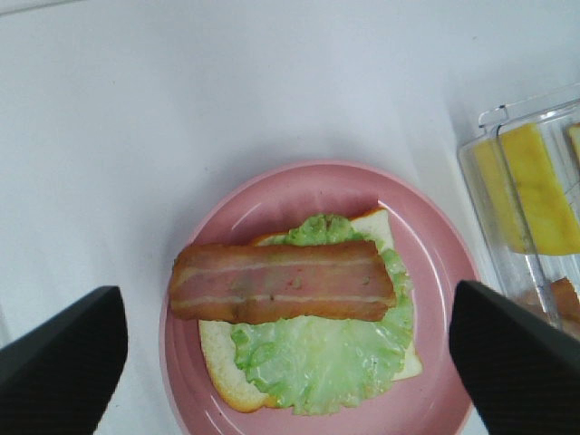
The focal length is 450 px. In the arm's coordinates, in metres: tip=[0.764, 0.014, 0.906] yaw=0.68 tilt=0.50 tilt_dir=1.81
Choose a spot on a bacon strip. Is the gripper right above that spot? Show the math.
Bacon strip: pixel (236, 285)
Spot straight below the gripper: (226, 271)
Error right in the picture ≈ 0.007 m
Error up in the picture ≈ -0.008 m
Picture right, in the arm's axes = (cos(yaw), sin(yaw)) = (cos(0.68), sin(0.68)) = (0.778, 0.629)
Picture up, in the arm's axes = (-sin(yaw), cos(yaw)) = (-0.629, 0.778)
Move = error right × picture right + error up × picture up = 0.007 × (0.778, 0.629) + (-0.008) × (-0.629, 0.778) = (0.010, -0.002) m
New position = tip + move = (0.764, 0.014) + (0.010, -0.002) = (0.774, 0.012) m
Distance to move = √(0.010² + (-0.002)²) = 0.010 m
Lined up (within 0.02 m)? 0.010 < 0.02, so yes
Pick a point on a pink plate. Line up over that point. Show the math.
Pink plate: pixel (430, 403)
Spot straight below the gripper: (226, 271)
Error right in the picture ≈ 0.142 m
Error up in the picture ≈ -0.089 m
Picture right, in the arm's axes = (cos(yaw), sin(yaw)) = (cos(0.68), sin(0.68)) = (0.778, 0.629)
Picture up, in the arm's axes = (-sin(yaw), cos(yaw)) = (-0.629, 0.778)
Move = error right × picture right + error up × picture up = 0.142 × (0.778, 0.629) + (-0.089) × (-0.629, 0.778) = (0.166, 0.020) m
New position = tip + move = (0.764, 0.014) + (0.166, 0.020) = (0.930, 0.034) m
Distance to move = √(0.166² + 0.020²) = 0.167 m
Lined up to begin with (within 0.02 m)? 0.167 ≥ 0.02, so no
